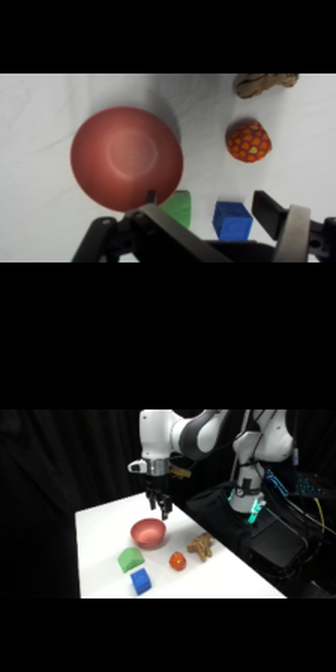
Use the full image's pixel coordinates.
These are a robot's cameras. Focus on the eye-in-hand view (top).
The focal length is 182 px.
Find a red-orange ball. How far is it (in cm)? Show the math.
Position in the image: (249, 141)
Opposite edges: (240, 122), (255, 160)
Span in pixels = sqrt((255 - 240)^2 + (160 - 122)^2) = 41 px
Real span ≈ 6.7 cm
Depth = focal length * real span / span in pixels = 182 * 6.7 / 41 = 29.7 cm
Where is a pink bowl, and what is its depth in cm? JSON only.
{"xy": [127, 158], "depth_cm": 33.8}
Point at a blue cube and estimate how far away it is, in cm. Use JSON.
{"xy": [232, 221], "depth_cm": 33.3}
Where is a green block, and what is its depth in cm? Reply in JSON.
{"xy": [179, 207], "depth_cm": 34.7}
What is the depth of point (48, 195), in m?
0.361
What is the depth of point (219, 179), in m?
0.360
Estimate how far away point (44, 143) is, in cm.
32.4
